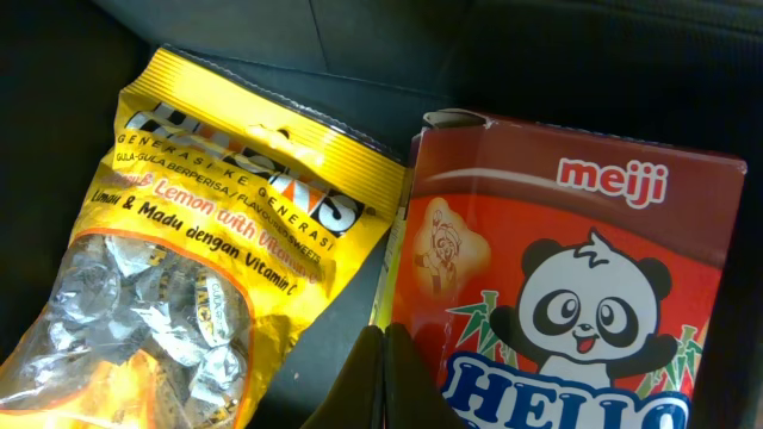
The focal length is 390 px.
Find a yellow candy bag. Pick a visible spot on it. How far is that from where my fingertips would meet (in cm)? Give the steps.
Where the fingertips would meet: pixel (377, 354), depth ≈ 9.5 cm
Yellow candy bag: pixel (236, 213), depth ≈ 12.5 cm
Forward = object depth - fingertip depth = 12.5 - 9.5 = 3.0 cm
Right of the fingertips ≈ -4.6 cm
Down from the fingertips ≈ -3.5 cm
Total distance = √(forward² + right² + down²) = √(3.0² + (-4.6)² + (-3.5)²) = 6.5 cm
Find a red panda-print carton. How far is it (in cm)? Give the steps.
Pixel: (563, 244)
Opposite edges: (399, 257), (710, 311)
Span in the image = √((710 - 399)² + (311 - 257)²) = 316 px
Actual span ≈ 6.8 cm
Depth = focal length × actual span / span in the image = 390 × 6.8 / 316 = 8.4 cm
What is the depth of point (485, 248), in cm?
8.4
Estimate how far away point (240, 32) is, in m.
0.127
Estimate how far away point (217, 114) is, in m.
0.151
